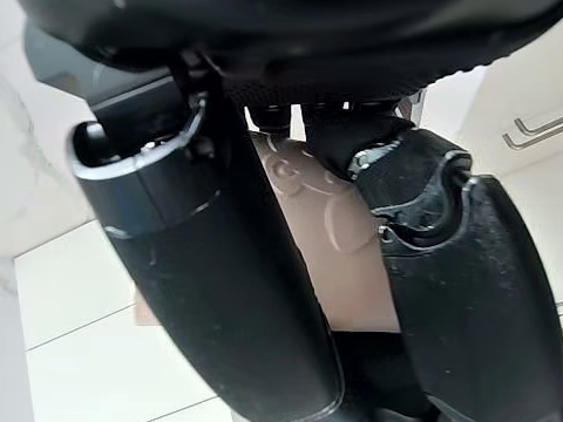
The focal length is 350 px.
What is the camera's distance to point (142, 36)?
0.052m

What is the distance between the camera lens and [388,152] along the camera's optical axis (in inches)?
3.05

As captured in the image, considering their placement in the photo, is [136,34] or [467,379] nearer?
[136,34]

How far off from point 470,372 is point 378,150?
0.054m

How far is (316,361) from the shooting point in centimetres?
9.0

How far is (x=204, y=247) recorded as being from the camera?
0.070 metres

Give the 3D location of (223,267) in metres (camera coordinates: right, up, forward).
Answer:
(-0.012, -0.012, 0.072)

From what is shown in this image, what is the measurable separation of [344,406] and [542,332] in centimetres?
7.8

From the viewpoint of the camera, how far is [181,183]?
6.3 centimetres

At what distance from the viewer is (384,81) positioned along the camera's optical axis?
0.068 m

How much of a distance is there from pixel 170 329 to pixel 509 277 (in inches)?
2.81

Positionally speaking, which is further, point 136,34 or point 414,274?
point 414,274

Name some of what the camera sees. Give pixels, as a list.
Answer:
- cup (336, 244)

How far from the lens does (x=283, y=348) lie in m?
0.085

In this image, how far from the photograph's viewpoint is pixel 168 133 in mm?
63

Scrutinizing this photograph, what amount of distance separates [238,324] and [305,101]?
5.2 centimetres

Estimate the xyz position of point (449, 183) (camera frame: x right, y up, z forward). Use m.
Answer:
(0.034, 0.006, 0.071)

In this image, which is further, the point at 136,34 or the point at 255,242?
the point at 255,242
